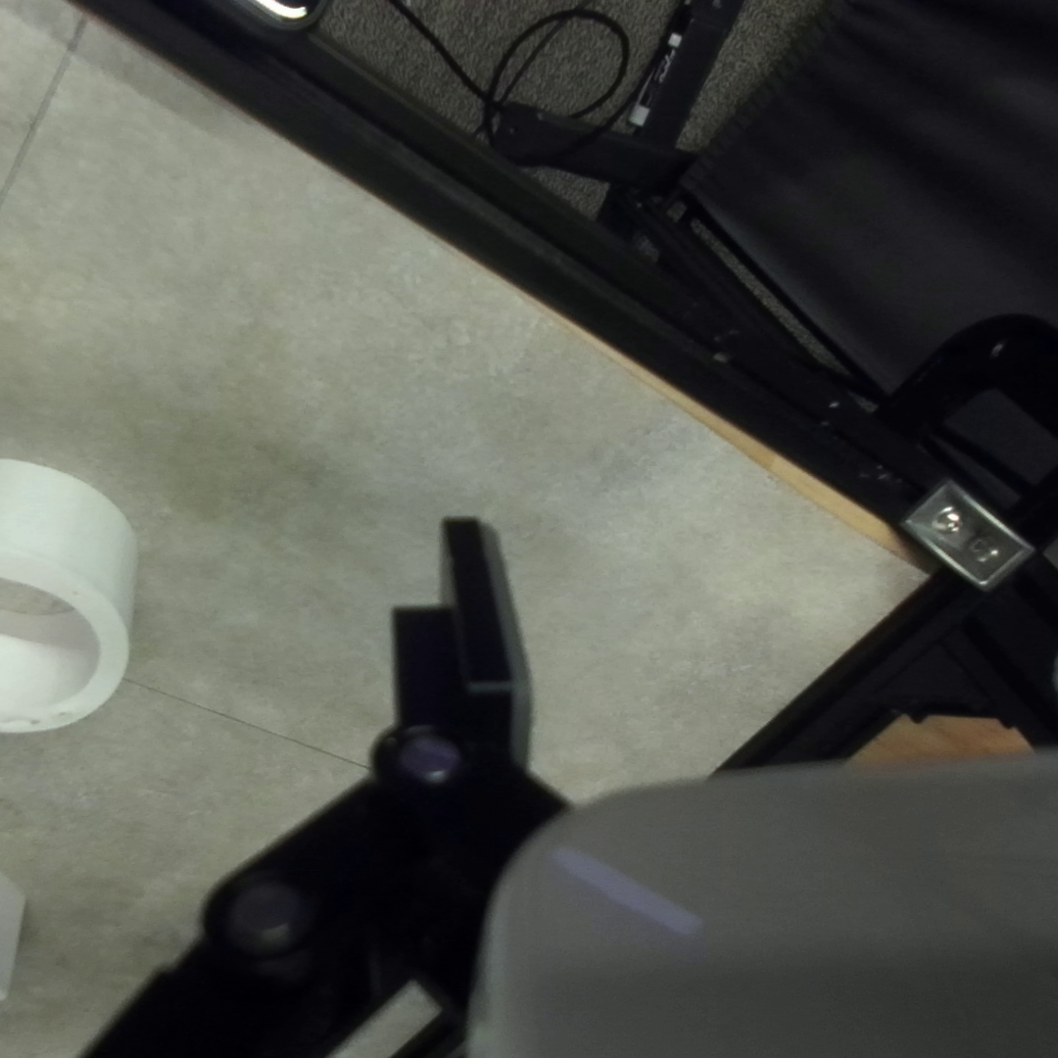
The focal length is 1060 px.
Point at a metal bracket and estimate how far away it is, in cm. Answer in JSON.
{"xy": [964, 534], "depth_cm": 32.1}
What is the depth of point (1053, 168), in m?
0.735
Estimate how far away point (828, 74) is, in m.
0.987
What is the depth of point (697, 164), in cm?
114.0
